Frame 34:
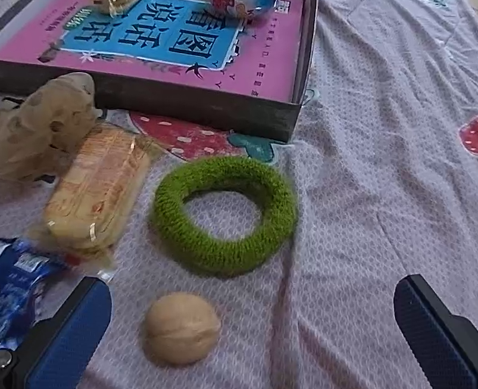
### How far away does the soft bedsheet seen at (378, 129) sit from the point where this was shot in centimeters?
Around 26.9cm.

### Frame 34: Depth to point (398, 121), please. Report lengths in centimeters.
Around 27.1cm.

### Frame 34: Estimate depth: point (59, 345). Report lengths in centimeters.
Around 7.8cm.

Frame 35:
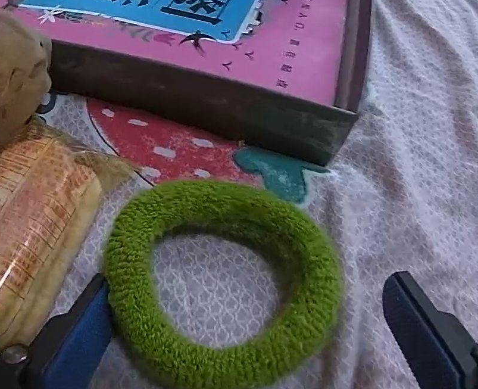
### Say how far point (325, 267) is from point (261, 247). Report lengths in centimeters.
Around 2.7cm.

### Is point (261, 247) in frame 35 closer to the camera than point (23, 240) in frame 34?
Yes.

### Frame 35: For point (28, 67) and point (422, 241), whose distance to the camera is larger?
Point (422, 241).

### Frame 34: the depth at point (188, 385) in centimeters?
Around 15.4cm.

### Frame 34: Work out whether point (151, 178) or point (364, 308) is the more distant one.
Point (151, 178).

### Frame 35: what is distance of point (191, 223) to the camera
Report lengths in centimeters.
Around 13.2cm.

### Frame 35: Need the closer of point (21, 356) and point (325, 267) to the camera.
Point (21, 356).

